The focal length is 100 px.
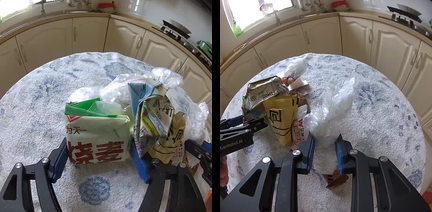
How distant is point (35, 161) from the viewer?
94 mm

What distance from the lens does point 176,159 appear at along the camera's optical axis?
120mm

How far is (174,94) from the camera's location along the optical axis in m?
0.217

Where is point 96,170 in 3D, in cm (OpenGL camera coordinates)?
(-1.1, -7.8, -10.6)

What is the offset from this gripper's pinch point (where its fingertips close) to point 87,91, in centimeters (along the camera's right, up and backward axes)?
(-1.5, 6.4, -0.2)

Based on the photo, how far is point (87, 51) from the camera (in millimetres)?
895

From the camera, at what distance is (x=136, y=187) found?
98 mm

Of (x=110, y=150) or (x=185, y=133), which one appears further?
(x=185, y=133)

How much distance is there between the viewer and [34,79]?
0.568 ft

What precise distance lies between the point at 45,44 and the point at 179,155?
2.780ft

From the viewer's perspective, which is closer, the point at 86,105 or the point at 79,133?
the point at 79,133

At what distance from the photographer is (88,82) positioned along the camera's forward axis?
185 mm

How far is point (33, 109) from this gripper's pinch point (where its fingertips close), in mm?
118

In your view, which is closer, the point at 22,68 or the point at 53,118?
the point at 53,118

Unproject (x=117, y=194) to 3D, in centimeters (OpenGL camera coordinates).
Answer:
(1.6, -10.9, -9.0)

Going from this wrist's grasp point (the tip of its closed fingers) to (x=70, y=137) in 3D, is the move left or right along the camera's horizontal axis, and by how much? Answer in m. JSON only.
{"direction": "left", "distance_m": 0.026}

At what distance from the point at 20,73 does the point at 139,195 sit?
0.843 meters

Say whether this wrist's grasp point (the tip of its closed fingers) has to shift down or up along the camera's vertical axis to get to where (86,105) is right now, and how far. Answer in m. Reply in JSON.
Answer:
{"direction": "up", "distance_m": 0.045}

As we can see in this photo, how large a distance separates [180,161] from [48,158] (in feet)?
0.640

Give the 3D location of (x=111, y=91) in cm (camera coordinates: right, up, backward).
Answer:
(0.7, 1.7, -11.9)

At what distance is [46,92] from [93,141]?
12.8 centimetres

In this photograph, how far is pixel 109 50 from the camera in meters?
1.011

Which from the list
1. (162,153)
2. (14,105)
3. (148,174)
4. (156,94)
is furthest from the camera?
(14,105)

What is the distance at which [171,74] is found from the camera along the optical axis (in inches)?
4.98

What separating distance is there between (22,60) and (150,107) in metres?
0.768

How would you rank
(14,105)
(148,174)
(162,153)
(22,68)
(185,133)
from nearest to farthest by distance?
(148,174) < (162,153) < (14,105) < (185,133) < (22,68)

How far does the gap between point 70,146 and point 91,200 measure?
76 millimetres
